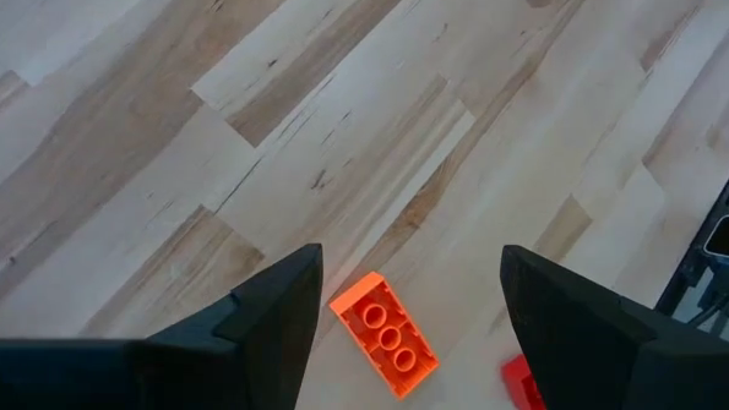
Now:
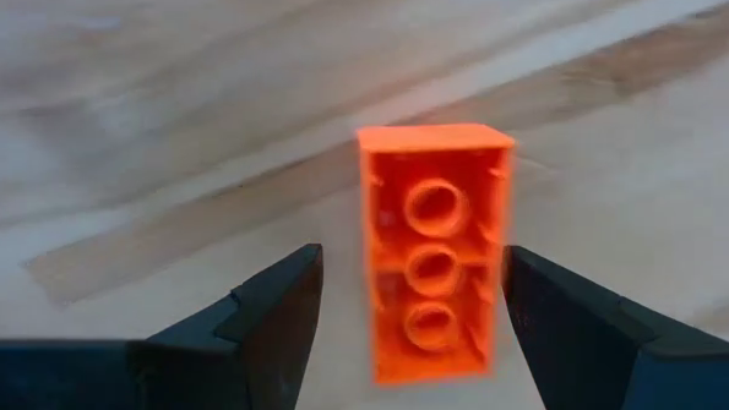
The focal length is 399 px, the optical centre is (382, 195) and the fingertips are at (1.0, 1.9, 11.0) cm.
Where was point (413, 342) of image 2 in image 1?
[401, 371]
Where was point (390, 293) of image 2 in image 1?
[377, 360]
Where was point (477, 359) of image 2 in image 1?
[432, 360]
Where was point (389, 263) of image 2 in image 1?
[372, 346]
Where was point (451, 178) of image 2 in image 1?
[373, 301]
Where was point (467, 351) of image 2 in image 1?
[426, 360]
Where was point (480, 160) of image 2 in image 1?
[379, 288]
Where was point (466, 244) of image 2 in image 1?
[396, 319]
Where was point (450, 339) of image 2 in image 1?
[415, 360]
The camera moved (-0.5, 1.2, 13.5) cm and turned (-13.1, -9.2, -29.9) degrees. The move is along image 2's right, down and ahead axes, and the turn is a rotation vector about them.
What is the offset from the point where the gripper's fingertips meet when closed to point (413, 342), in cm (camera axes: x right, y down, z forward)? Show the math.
In image 1: (401, 371)
Lens distortion: small
With the camera's turn undone = (401, 371) rotated by (13.1, 9.2, 29.9) degrees = (397, 277)
Shift in y = 277 − 342 = -65 px
Pixels from centre = 277 − 195 = 82 px
Depth = (focal length × move down − pixels from centre × move ahead) ÷ shift = (399 × 1.2 − 82 × 13.5) ÷ (-65) = (478.8 − 1107) ÷ (-65) = -628.2 ÷ (-65) = 9.7 cm
Right of the camera = (x − centre x) × depth ÷ focal length = (413 − 382) × 9.7 ÷ 399 = 0.8 cm
Down from the camera = (y − centre y) × depth ÷ focal length = (342 − 195) × 9.7 ÷ 399 = 3.6 cm
From the fingertips = (right, down, depth) − fingertips = (0.8, 3.6, 9.7) − (1.0, 1.9, 11.0) = (-0.2, 1.7, -1.3) cm
Is that point where the fingertips would close? maybe
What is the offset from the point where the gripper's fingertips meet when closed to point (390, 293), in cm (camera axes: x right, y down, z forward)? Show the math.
In image 1: (377, 360)
Lens distortion: small, but there's too little parallax to triangulate reliably
Depth ≈ 10.0 cm
Right of the camera = (x − centre x) × depth ÷ focal length = (390 − 382) × 10.0 ÷ 399 = 0.2 cm
Down from the camera = (y − centre y) × depth ÷ focal length = (293 − 195) × 10.0 ÷ 399 = 2.5 cm
From the fingertips = (right, down, depth) − fingertips = (0.2, 2.5, 10.0) − (1.0, 1.9, 11.0) = (-0.8, 0.6, -1.0) cm
Is that point where the fingertips would close? yes
